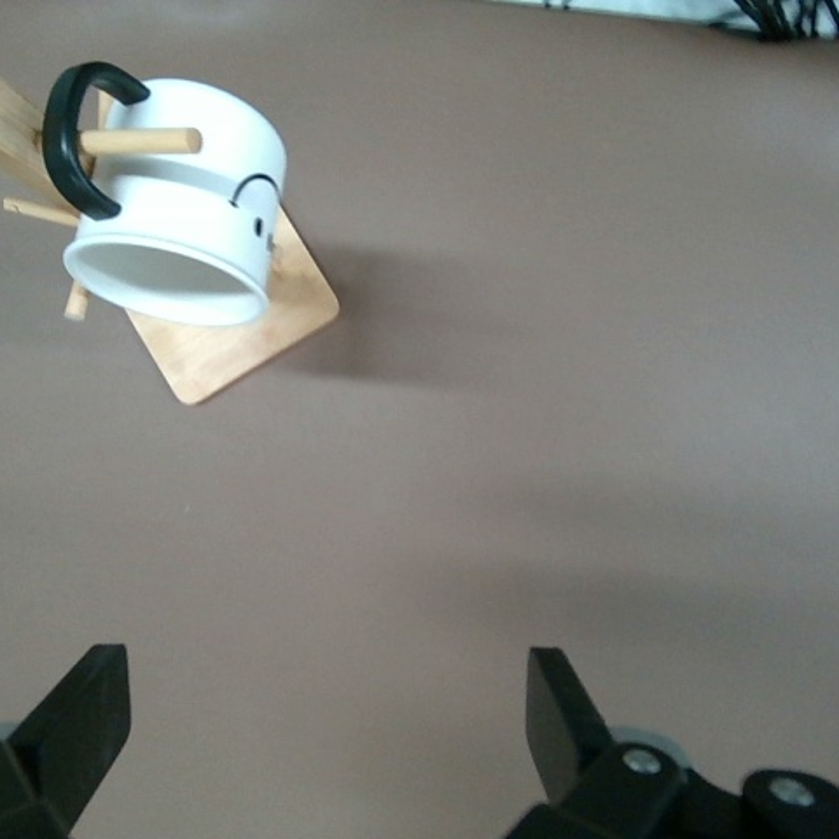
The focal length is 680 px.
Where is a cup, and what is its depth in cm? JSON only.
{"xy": [173, 243], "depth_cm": 28.3}
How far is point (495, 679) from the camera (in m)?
0.573
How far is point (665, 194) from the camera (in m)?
0.559
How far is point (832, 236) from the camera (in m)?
0.552
